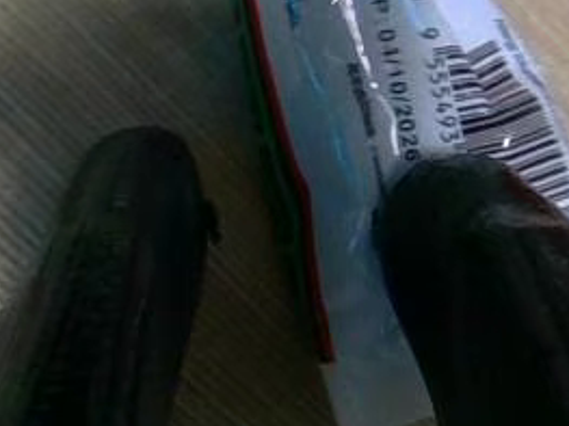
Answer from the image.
> Say the depth of the spot at pixel (301, 37). Reply in plain English.
I'd estimate 10.6 centimetres.
> Tell me the distance from the camera to the spot at pixel (1, 236). Reply in plain English.
Close to 9.6 centimetres.
> I'm wondering how far the spot at pixel (349, 5) is from the spot at pixel (371, 61). Reply in plain English.
It's about 0.7 centimetres.
> What's the distance to the spot at pixel (349, 5) from the camera position? Reply in plain English.
Somewhere near 10.4 centimetres.
> Estimate how far from the lens the spot at pixel (371, 61) is. Reply in plain English.
About 10.5 centimetres from the camera.
